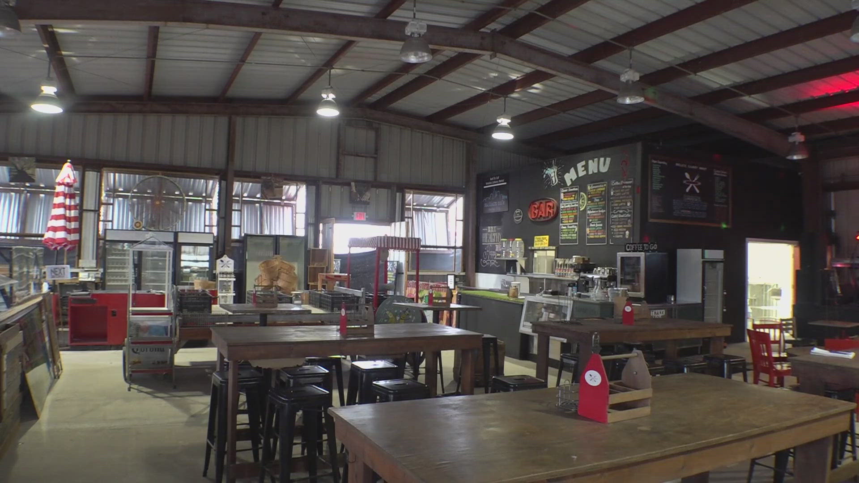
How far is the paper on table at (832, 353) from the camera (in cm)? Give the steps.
Edge pixels: (810, 351), (855, 355)
Actual size ≈ 31.9 cm
Size in the image = √((855 - 810)² + (355 - 351)²) = 45 px
Focal length ≈ 600 px
Depth = focal length · actual size / size in the image = 600 · 31.9 / 45 = 425.3 cm
